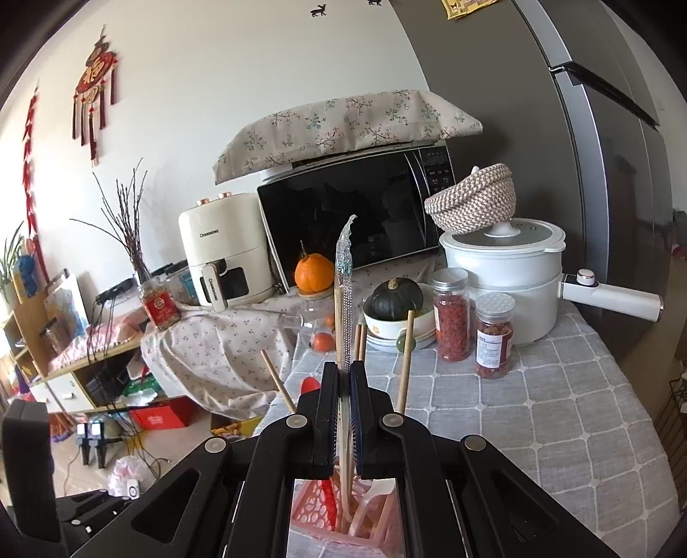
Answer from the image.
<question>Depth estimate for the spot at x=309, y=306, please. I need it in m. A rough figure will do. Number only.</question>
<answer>0.51</answer>
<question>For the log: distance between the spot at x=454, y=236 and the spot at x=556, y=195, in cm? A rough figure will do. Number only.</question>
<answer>30</answer>
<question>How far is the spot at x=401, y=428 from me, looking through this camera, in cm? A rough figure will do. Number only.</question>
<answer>7</answer>
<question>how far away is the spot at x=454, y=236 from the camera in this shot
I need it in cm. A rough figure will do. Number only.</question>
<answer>43</answer>
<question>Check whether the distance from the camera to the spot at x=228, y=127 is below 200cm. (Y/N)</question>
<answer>Y</answer>
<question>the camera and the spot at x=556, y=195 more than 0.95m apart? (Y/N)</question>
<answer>N</answer>
